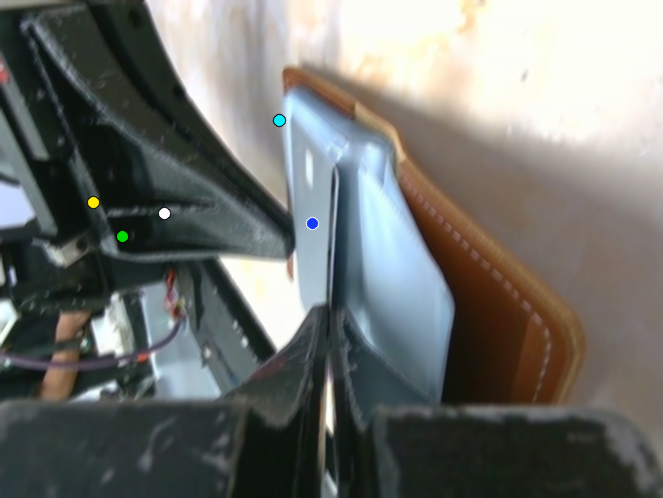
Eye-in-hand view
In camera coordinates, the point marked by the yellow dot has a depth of 19.0 cm.
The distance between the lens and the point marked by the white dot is 20.1 cm.
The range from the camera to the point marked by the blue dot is 16.2 cm.
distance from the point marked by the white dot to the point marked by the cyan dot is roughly 6.7 cm
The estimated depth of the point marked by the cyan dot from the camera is 20.9 cm.
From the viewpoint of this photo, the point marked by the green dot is 20.1 cm away.
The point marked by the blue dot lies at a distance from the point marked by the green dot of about 9.5 cm.
